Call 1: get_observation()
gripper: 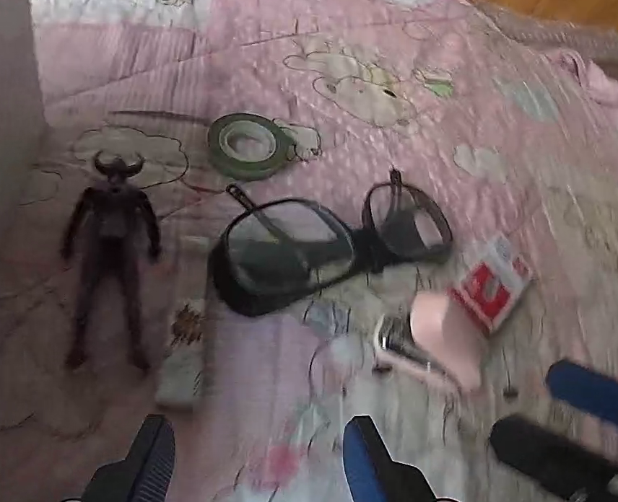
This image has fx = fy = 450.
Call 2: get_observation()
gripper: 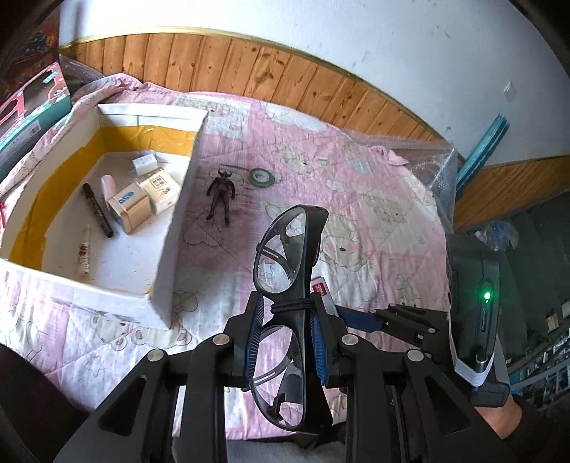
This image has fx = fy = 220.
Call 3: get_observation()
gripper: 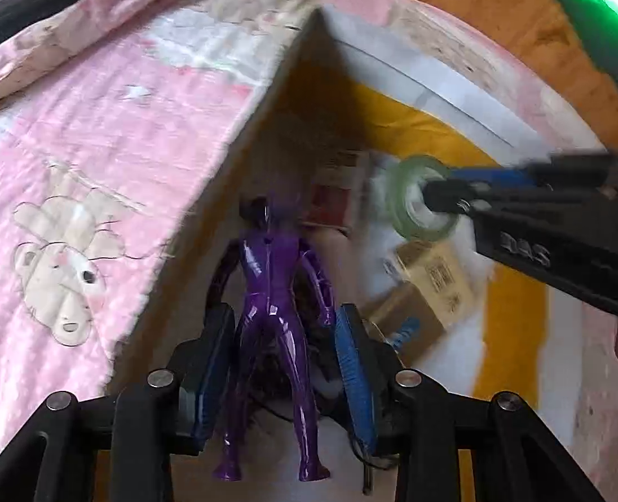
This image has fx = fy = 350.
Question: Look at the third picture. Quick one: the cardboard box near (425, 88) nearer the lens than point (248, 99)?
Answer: Yes.

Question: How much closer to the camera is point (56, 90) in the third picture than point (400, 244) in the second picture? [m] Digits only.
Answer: 0.273

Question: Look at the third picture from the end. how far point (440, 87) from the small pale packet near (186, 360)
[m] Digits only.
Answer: 0.333

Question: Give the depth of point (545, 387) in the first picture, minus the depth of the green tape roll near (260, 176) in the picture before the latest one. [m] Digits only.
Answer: -0.185

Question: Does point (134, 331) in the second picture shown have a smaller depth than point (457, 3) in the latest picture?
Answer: Yes.

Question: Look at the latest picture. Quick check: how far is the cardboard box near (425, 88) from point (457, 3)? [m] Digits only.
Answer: 0.399

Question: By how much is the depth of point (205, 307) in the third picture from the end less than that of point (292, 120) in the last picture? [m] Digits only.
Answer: 0.067

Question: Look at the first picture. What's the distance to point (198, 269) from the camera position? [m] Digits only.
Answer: 0.213

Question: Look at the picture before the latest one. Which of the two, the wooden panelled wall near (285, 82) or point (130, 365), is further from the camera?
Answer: wooden panelled wall near (285, 82)

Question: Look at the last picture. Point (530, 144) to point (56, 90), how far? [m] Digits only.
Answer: 0.395

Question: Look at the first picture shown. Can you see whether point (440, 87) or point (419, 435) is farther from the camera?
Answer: point (440, 87)

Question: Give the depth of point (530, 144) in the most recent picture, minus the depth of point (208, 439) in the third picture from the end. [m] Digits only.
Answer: 0.038

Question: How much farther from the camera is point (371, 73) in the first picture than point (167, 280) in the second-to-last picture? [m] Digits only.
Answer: 0.148

